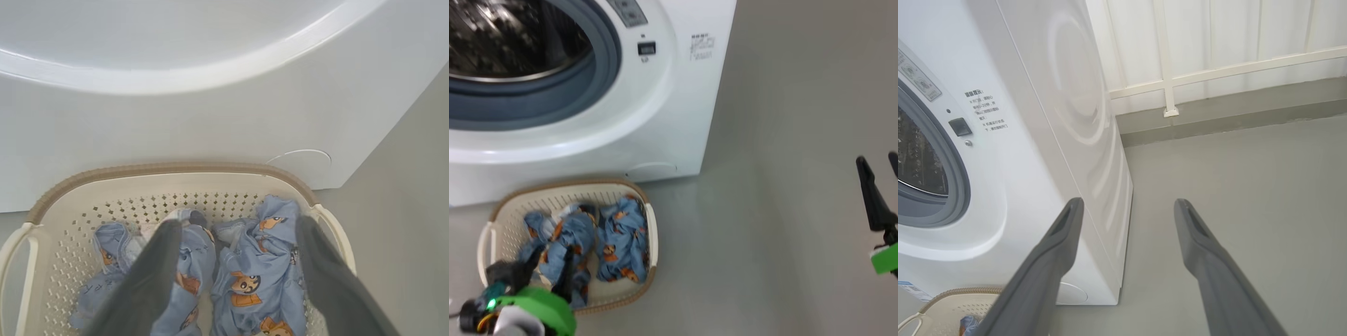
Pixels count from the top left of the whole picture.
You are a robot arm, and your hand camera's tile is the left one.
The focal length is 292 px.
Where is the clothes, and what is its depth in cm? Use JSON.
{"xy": [259, 275], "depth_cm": 29.6}
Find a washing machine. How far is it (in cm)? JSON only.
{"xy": [162, 113], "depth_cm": 26.5}
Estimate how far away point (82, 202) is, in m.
0.298
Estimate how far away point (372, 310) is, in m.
0.062
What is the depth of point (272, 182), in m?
0.334
